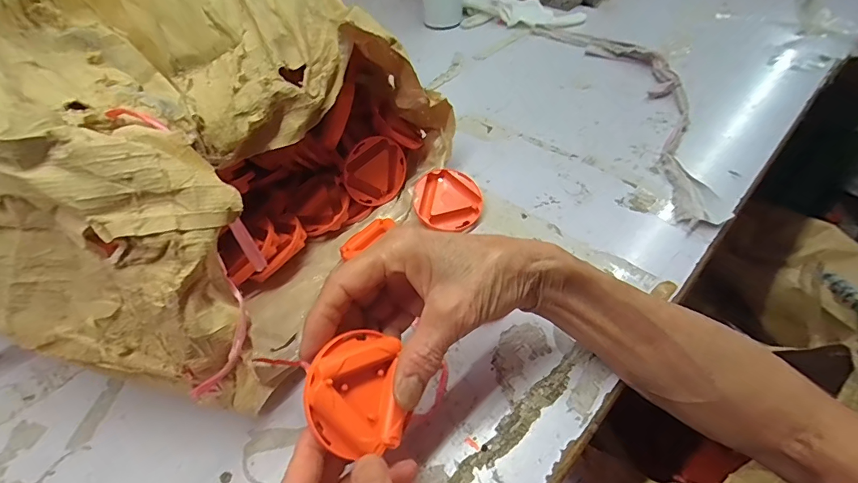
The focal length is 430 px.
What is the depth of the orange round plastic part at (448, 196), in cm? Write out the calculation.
Opposite edges: (413, 200), (483, 200)
Physical size ≈ 6.5 cm
Size in pixels = 483 - 413 = 70 px
Depth = focal length · physical size / size in pixels = 430 · 6.5 / 70 = 39.9 cm
